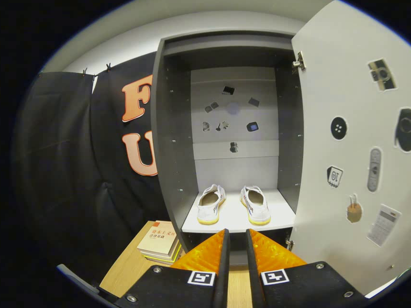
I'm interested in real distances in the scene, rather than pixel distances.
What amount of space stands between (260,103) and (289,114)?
179 millimetres

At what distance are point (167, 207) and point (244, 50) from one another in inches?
20.40

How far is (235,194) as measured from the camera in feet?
1.98

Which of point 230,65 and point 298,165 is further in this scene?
point 230,65

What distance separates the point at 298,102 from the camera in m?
0.33

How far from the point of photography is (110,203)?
3.020 feet

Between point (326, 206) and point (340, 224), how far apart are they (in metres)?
0.05

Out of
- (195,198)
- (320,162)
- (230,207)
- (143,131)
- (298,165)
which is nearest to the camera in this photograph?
(320,162)

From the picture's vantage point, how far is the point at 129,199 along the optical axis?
94.4 cm

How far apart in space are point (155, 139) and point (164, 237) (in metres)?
0.50

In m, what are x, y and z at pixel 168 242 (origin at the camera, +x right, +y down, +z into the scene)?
(-0.174, 0.402, 0.530)

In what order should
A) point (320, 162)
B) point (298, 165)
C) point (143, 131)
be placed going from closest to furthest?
point (320, 162) < point (298, 165) < point (143, 131)

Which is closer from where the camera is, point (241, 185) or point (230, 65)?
point (230, 65)

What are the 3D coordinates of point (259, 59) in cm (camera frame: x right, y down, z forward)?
(15.9, -37.3, 41.5)

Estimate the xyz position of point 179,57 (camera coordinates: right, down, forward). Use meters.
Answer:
(-0.093, -0.325, 0.376)

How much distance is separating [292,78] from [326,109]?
223 millimetres

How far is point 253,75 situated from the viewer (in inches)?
21.54

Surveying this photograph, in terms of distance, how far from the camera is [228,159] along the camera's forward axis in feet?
2.03

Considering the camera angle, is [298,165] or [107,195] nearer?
[298,165]

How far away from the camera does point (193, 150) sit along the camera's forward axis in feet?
2.03

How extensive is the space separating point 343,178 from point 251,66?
583 millimetres

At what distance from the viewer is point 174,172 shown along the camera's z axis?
1.368ft

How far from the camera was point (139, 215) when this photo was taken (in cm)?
95.9
